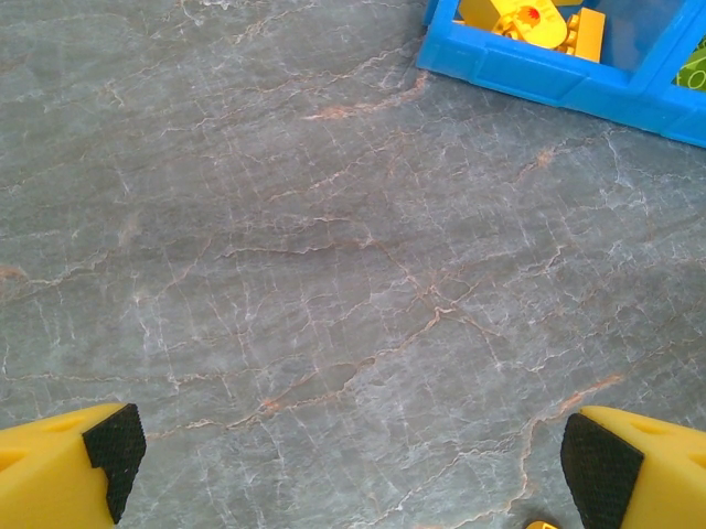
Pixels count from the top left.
The range from the camera to pixel (552, 94) is 31.1 cm.
The range from the camera to pixel (531, 230) is 31.6 cm.
The range from the camera to pixel (392, 40) is 34.4 cm.
The range from the camera to pixel (416, 344) is 28.4 cm.
The range from the camera to pixel (623, 359) is 30.0 cm.
The range from the camera to pixel (445, 466) is 26.6 cm.
